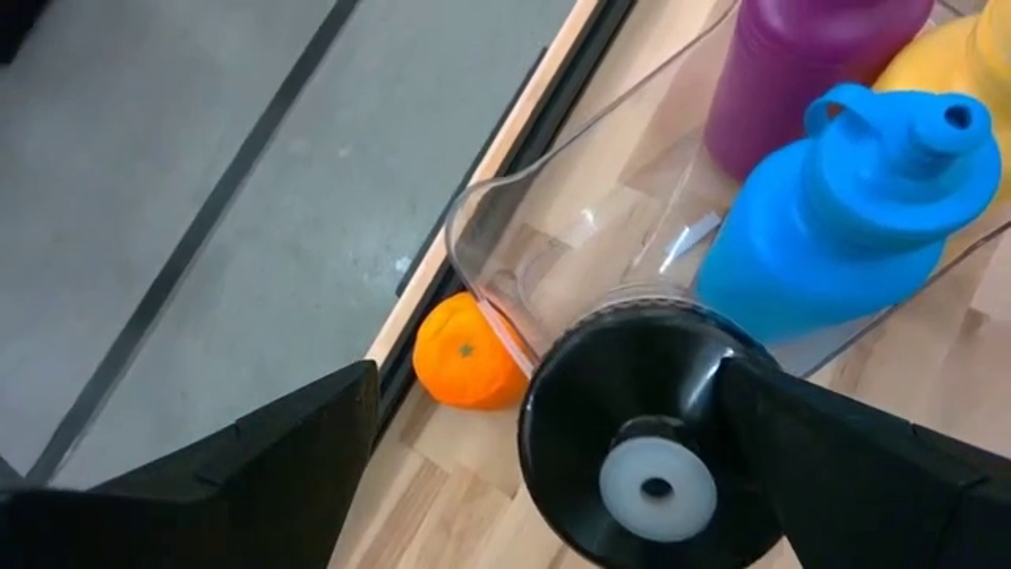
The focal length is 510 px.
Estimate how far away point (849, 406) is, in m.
0.083
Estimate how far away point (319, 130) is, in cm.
148.7
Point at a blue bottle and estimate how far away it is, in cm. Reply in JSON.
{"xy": [838, 223], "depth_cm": 15.3}
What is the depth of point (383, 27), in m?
1.514
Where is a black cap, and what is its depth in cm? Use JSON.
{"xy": [594, 399], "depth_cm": 11.6}
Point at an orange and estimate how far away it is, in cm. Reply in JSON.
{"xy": [460, 351], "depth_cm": 29.2}
